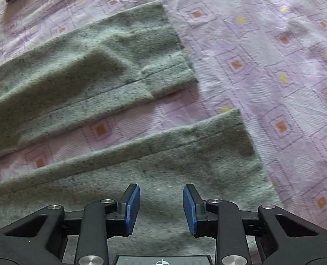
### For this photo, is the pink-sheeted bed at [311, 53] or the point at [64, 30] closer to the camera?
The pink-sheeted bed at [311, 53]

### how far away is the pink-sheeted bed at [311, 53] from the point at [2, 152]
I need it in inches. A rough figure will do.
16 inches

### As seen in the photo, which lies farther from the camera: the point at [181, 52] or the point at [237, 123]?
The point at [181, 52]

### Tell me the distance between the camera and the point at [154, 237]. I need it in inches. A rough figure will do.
8 inches

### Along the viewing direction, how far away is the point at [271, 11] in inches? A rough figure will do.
11 inches

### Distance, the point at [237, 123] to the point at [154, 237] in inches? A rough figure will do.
5 inches

